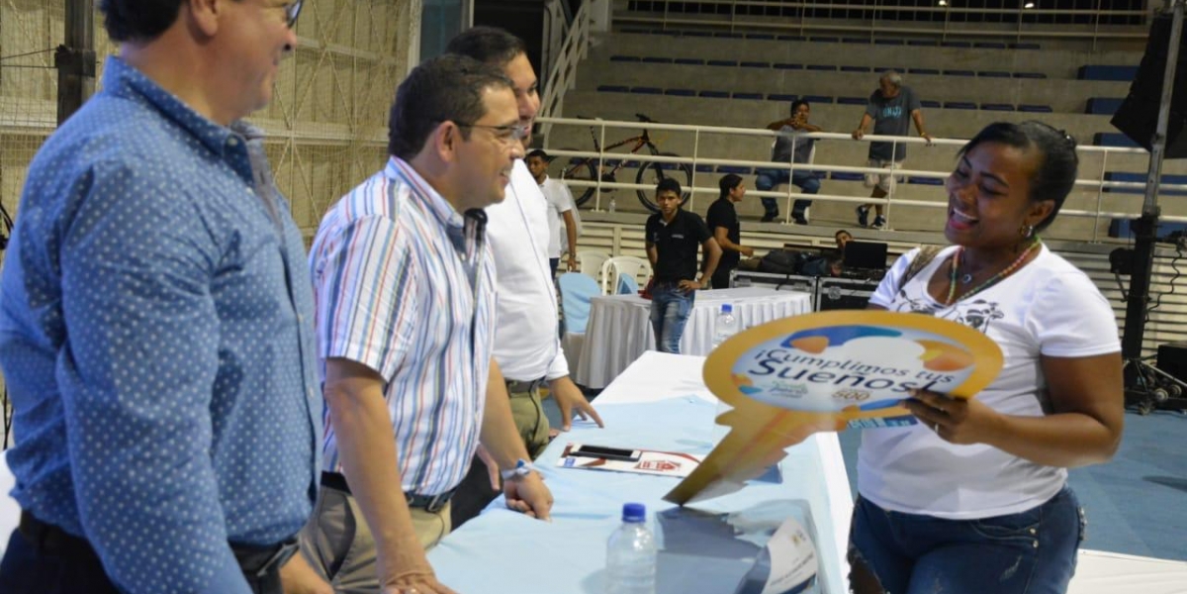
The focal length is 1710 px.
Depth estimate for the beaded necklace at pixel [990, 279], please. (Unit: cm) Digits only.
289.6
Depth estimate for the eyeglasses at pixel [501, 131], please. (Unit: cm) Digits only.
284.7
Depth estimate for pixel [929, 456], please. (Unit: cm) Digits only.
290.6
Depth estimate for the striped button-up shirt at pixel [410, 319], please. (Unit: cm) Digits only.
267.2
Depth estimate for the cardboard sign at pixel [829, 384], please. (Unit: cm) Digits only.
264.1
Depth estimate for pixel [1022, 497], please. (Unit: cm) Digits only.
286.6
